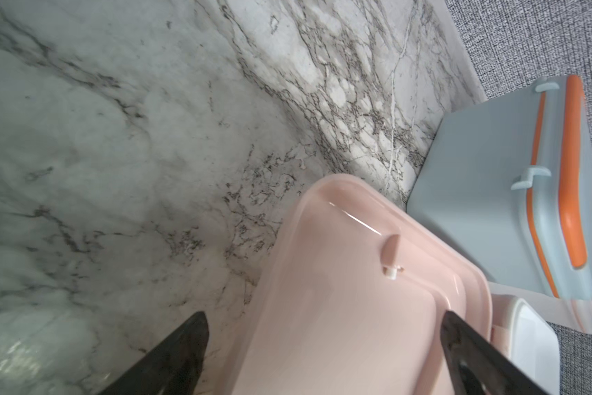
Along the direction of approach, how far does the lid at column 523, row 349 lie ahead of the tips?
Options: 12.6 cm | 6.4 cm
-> 6.4 cm
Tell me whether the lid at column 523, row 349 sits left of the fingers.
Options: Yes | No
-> No
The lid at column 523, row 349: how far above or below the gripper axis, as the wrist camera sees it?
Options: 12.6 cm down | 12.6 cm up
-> 12.6 cm down
